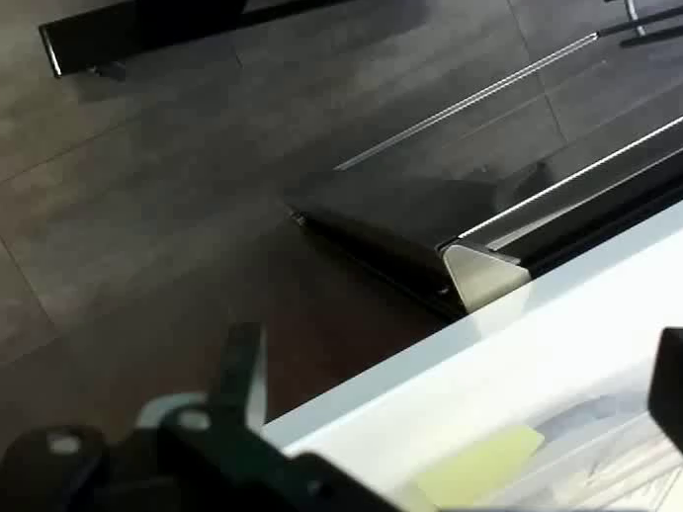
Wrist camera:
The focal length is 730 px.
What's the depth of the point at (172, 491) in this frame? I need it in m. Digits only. 0.11
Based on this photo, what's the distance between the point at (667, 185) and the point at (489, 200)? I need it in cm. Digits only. 11
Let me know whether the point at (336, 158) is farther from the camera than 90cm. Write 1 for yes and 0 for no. 1
